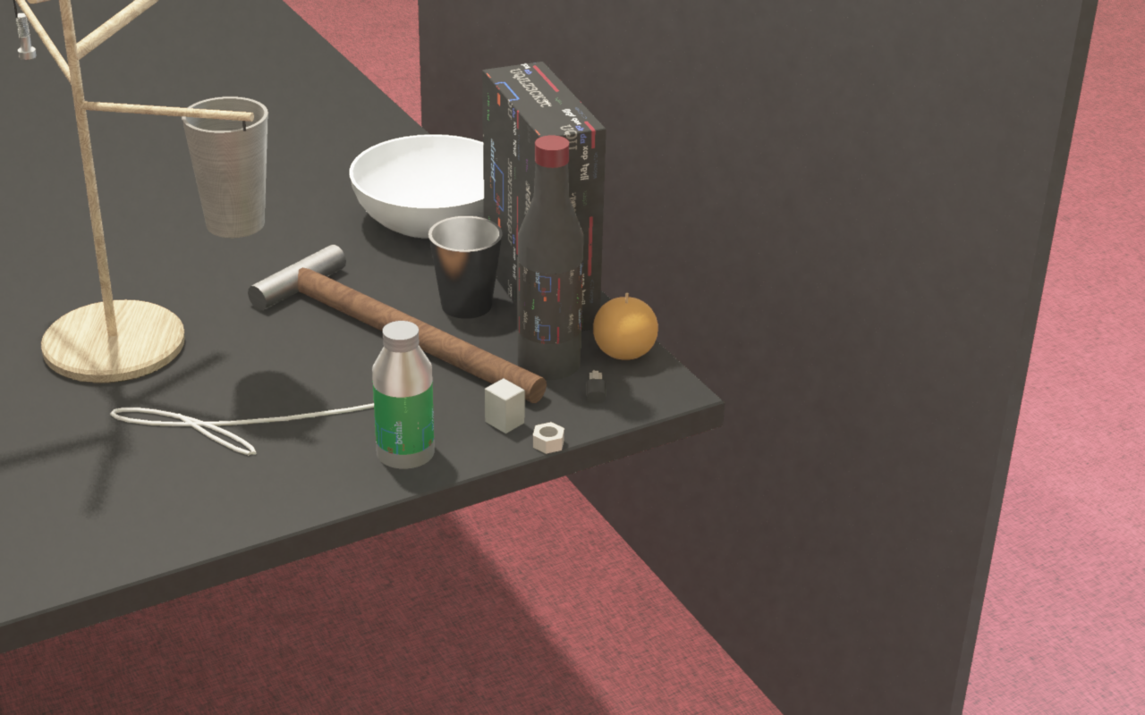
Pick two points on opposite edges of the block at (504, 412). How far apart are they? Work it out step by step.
Physical size ≈ 4.8 cm
Endpoints: (504, 379), (504, 433)
Apparent size = 433 - 379 = 54 px
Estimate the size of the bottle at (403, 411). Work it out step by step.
Physical size ≈ 13.2 cm
Endpoints: (399, 321), (406, 467)
Apparent size = sqrt((406 - 399)^2 + (467 - 321)^2) = 146 px
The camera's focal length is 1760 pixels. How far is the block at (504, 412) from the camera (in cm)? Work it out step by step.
Depth = focal length * physical size / apparent size = 1760 * 4.8 / 54 = 156.4 cm
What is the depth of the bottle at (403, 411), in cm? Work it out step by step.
Depth = focal length * physical size / apparent size = 1760 * 13.2 / 146 = 159.1 cm
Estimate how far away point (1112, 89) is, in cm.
422.5
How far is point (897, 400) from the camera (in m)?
1.995
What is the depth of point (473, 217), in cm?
174.3
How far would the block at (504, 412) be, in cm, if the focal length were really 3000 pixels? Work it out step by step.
Depth = focal length * physical size / apparent size = 3000 * 4.8 / 54 = 266.7 cm
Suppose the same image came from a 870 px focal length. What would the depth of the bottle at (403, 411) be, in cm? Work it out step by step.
Depth = focal length * physical size / apparent size = 870 * 13.2 / 146 = 78.7 cm
